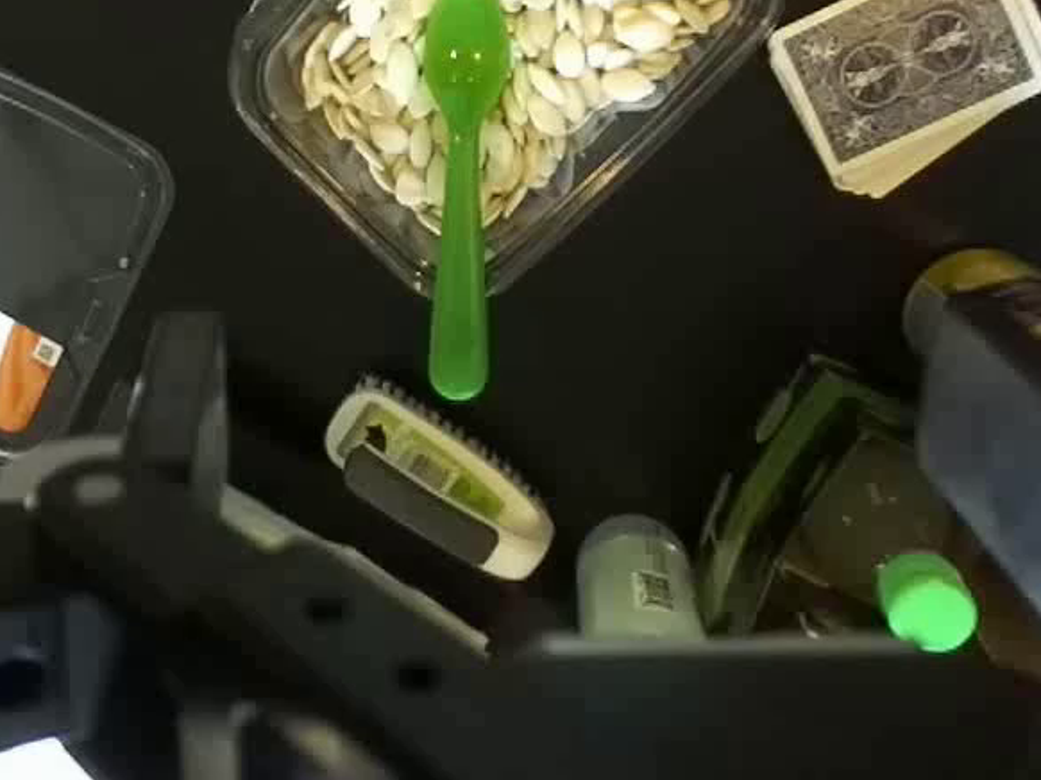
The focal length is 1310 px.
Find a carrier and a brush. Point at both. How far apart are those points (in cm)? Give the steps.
Carrier: pixel (641, 582), depth ≈ 50.7 cm
Brush: pixel (446, 473), depth ≈ 55.2 cm
Gap across the image ≈ 7.9 cm
Depth gap = 55.2 − 50.7 = 4.5 cm
Distance = √(gap across the image² + depth gap²) = √(7.9² + 4.5²) = 9.1 cm
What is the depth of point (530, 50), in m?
0.546
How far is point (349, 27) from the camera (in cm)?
55.7
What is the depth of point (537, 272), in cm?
56.5
